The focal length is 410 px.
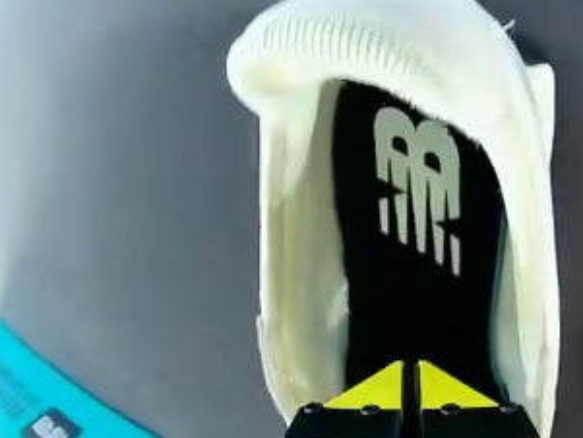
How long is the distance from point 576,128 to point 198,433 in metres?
0.332

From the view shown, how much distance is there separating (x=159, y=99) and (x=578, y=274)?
23.9 centimetres

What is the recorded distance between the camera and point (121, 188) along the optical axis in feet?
0.855

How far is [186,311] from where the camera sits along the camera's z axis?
0.258 m

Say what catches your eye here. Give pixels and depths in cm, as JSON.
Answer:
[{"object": "black insole", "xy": [405, 218], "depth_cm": 13.2}]

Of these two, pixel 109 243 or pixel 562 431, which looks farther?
pixel 109 243

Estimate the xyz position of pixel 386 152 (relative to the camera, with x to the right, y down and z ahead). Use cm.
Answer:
(3.0, -2.2, 13.0)

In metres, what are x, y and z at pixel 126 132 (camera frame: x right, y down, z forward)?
(-0.109, -0.052, 0.247)

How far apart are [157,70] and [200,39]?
3.6 centimetres

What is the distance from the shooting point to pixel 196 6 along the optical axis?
0.203 meters

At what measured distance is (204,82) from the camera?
0.210m

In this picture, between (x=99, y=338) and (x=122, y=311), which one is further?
(x=99, y=338)

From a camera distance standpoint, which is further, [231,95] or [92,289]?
[92,289]

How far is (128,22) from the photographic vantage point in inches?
9.03

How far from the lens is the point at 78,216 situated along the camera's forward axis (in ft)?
0.965

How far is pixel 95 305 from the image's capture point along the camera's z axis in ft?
1.027

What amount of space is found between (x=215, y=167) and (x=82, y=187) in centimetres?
13.7

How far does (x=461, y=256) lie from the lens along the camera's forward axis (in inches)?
5.09
